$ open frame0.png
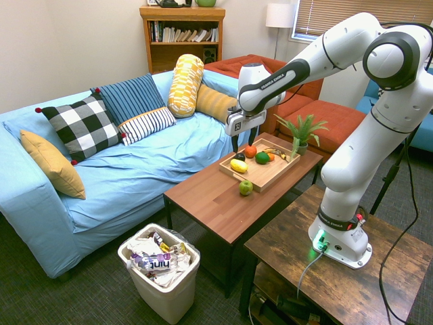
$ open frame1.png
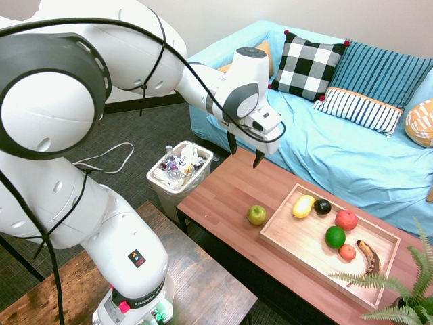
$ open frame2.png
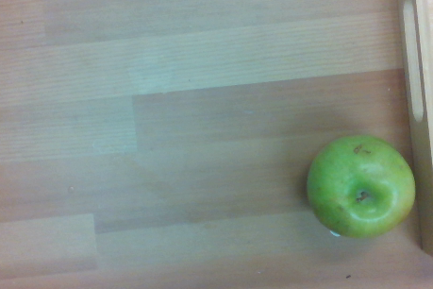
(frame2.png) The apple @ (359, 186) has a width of 6.9 cm.
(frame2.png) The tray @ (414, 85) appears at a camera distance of 42.0 cm.
